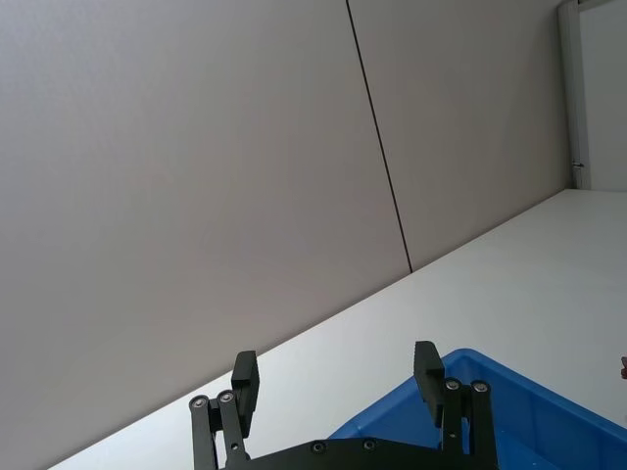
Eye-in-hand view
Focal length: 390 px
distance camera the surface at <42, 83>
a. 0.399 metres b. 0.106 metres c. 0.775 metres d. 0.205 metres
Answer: a
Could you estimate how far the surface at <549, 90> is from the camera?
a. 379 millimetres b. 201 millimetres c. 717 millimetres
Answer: c
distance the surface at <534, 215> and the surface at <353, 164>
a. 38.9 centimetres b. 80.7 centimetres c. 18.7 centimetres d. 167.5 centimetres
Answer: a
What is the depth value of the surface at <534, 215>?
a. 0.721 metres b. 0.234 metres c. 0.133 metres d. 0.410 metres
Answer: a
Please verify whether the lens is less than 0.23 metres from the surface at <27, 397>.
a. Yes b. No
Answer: b
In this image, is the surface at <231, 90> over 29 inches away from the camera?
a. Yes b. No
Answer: b
